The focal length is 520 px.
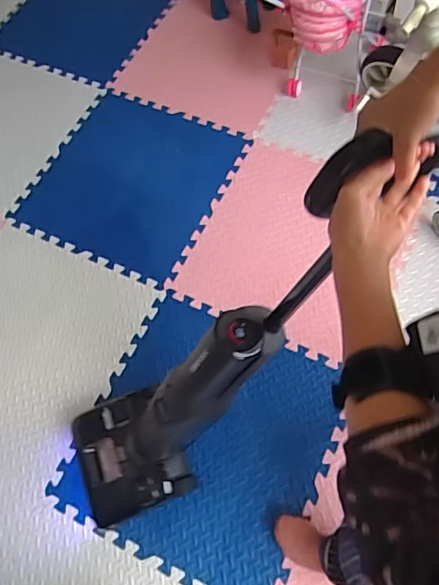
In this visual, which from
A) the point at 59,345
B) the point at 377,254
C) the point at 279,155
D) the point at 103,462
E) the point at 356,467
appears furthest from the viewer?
the point at 279,155

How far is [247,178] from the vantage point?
1.561m

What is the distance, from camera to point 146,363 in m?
1.388

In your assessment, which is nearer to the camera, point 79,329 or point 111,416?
point 111,416

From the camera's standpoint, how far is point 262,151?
160.0 cm

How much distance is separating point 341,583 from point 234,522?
10.77 inches

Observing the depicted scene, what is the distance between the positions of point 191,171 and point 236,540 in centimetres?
100.5

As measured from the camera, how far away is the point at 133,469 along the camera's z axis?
47.80 inches

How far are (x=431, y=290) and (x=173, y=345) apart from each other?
86.4 centimetres

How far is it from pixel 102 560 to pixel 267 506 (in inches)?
15.09

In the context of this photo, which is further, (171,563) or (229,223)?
(229,223)

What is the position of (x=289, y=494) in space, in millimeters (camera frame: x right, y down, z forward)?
(165, 459, 1233)

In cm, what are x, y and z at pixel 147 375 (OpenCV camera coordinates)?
(-18.1, 20.7, 137.4)

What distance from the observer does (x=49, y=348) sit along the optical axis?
1.449 metres

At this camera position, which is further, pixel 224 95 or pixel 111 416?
pixel 224 95

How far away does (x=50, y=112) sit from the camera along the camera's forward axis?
1.718 metres

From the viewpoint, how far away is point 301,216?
149.1 cm

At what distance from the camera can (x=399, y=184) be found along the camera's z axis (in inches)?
19.41

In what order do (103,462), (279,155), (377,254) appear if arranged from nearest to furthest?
(377,254)
(103,462)
(279,155)

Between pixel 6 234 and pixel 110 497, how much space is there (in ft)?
2.707

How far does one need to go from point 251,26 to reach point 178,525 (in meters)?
1.527

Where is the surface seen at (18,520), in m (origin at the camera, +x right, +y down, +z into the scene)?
(-0.456, 0.515, 1.283)

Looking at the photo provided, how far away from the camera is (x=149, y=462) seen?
1.214 meters
